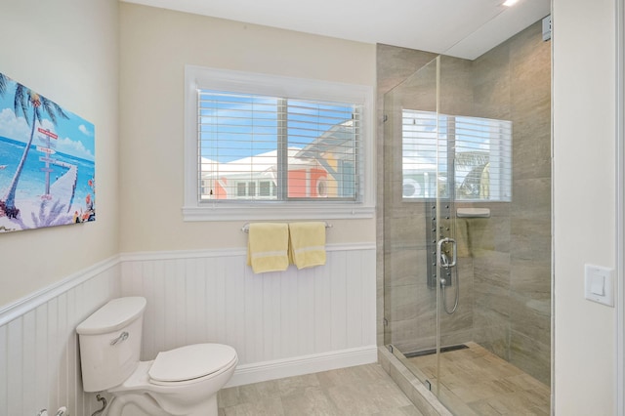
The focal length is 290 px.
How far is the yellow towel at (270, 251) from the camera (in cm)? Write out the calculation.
Endpoints: (268, 222), (268, 272)
Physical size ~ 34.2 cm
Apparent size = 272 - 222 = 50 px
Depth = focal length * physical size / apparent size = 290 * 34.2 / 50 = 198.4 cm
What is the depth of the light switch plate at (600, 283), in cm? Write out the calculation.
Endpoints: (598, 265), (598, 303)
Physical size ~ 12.0 cm
Apparent size = 303 - 265 = 38 px
Depth = focal length * physical size / apparent size = 290 * 12.0 / 38 = 91.6 cm
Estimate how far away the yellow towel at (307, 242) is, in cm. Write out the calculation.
Endpoints: (307, 221), (307, 268)
Physical size ~ 33.4 cm
Apparent size = 268 - 221 = 47 px
Depth = focal length * physical size / apparent size = 290 * 33.4 / 47 = 206.1 cm
